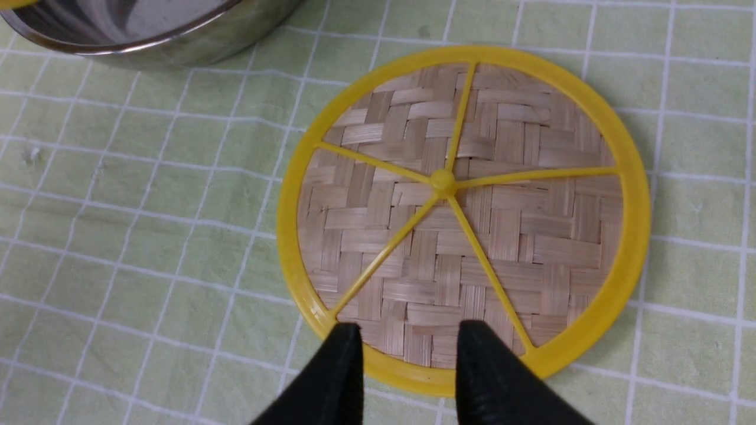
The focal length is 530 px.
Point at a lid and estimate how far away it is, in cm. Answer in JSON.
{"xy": [467, 213], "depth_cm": 30.0}
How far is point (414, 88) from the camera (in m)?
0.349
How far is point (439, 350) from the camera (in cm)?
29.1
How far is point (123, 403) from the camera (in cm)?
34.3
